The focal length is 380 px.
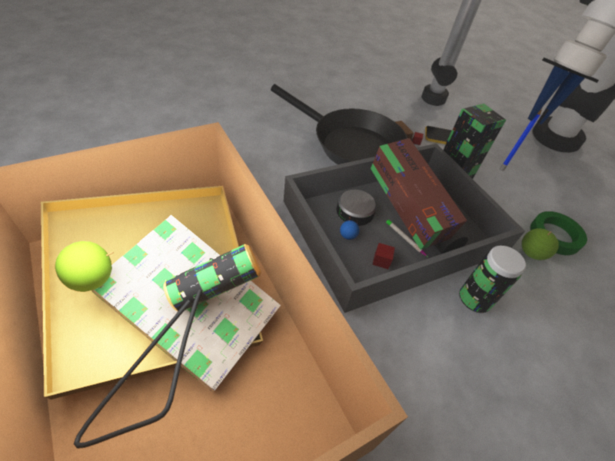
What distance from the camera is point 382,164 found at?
0.774 meters

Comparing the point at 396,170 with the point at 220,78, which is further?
the point at 220,78

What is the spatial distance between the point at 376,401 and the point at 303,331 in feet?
0.661

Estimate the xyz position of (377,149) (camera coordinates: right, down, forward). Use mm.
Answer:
(185, -216, 1016)

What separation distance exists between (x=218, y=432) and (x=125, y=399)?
5.74 inches

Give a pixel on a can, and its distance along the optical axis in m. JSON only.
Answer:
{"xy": [212, 277], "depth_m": 0.543}

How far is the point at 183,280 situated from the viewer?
1.787ft

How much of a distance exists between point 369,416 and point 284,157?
2.122 feet

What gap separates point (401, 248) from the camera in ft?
2.626

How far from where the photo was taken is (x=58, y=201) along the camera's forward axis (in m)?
0.623

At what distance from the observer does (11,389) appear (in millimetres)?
455

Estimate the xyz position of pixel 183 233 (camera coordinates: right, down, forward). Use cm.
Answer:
(-20.7, 0.6, 63.6)

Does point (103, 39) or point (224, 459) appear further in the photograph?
point (103, 39)

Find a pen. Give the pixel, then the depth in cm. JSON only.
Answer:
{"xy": [405, 237], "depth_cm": 81.2}

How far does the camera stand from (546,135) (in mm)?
1096

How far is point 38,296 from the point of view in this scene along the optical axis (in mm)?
650

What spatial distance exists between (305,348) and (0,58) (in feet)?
4.113

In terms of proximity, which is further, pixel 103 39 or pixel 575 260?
pixel 103 39

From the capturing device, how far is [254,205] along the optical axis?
660 millimetres
